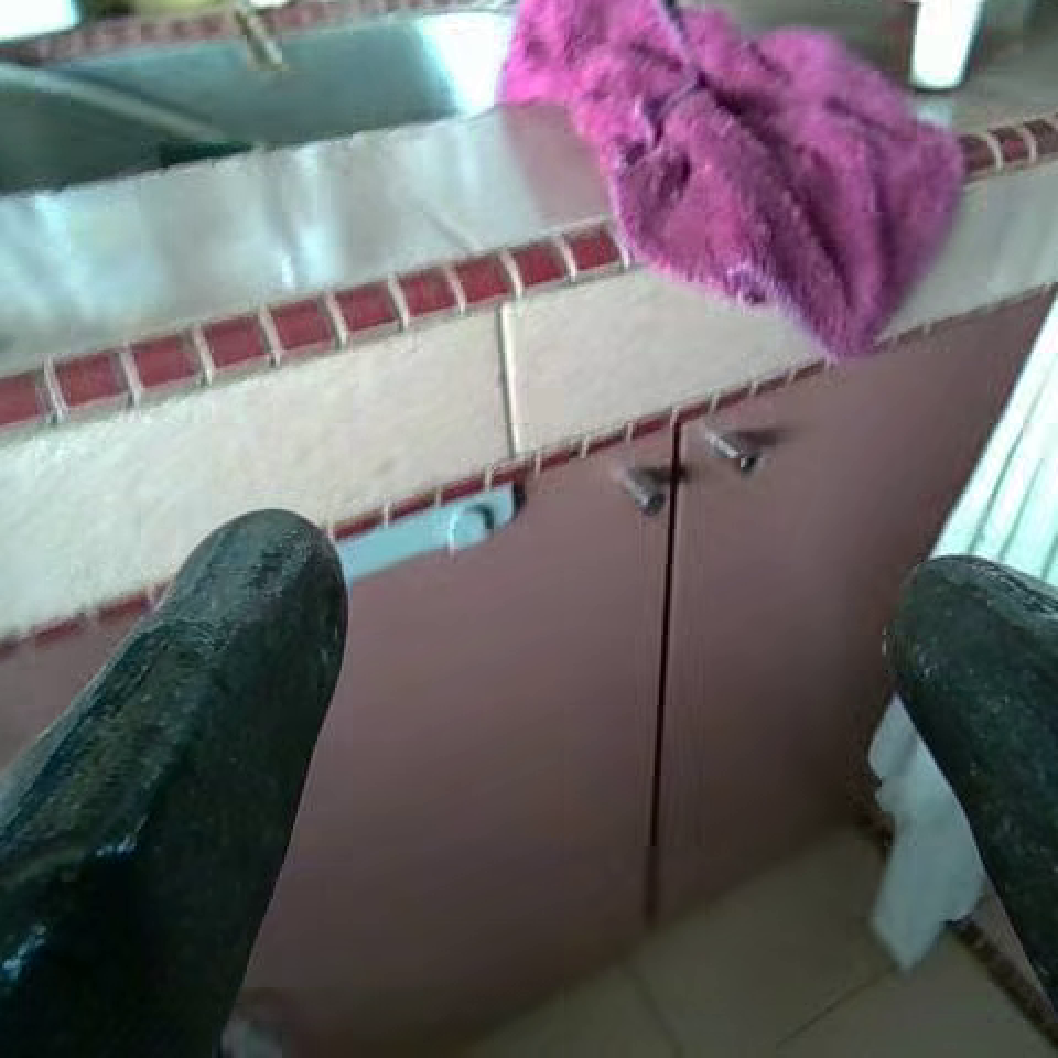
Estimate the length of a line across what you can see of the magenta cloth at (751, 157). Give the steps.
Real size ≈ 20.7 cm
Edges: (511, 42), (940, 248)
Size in pixels = √((940 - 511)² + (248 - 42)²) = 476 px
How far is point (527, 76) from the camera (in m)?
0.396
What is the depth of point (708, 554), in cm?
51.6
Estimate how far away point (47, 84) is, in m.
0.575
